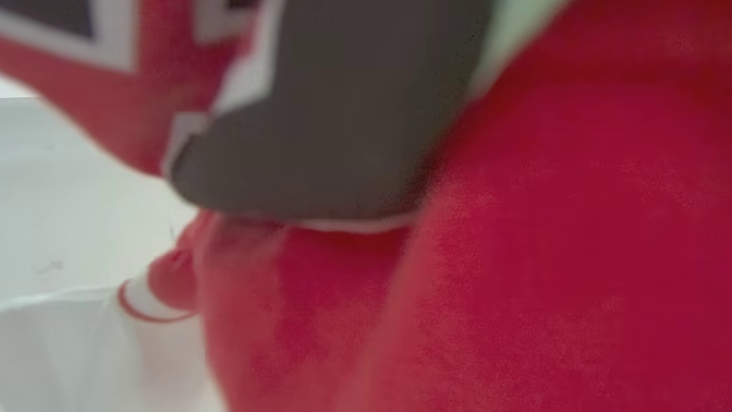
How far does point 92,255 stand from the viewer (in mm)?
698

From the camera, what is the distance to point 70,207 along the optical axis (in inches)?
28.90

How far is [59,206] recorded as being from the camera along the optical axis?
0.728 m

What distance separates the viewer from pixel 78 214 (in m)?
0.732
